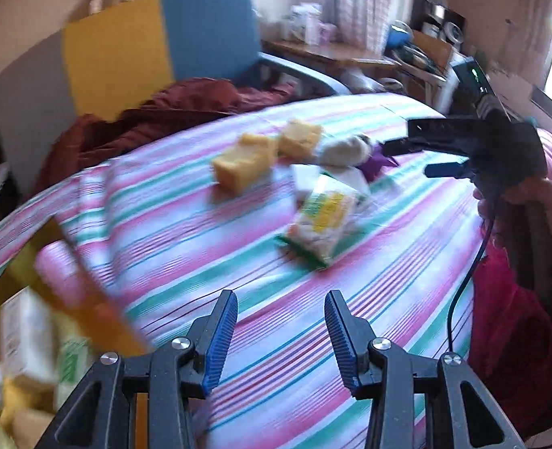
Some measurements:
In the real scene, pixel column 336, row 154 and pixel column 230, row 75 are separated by 0.76 metres, point to point.
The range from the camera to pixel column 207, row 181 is 0.32 metres.
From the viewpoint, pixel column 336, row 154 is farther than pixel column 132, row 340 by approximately 0.16 metres.
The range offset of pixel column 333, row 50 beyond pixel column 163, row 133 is 0.50 metres.
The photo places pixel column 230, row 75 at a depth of 0.83 metres.
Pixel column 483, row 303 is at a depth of 0.19 metres.
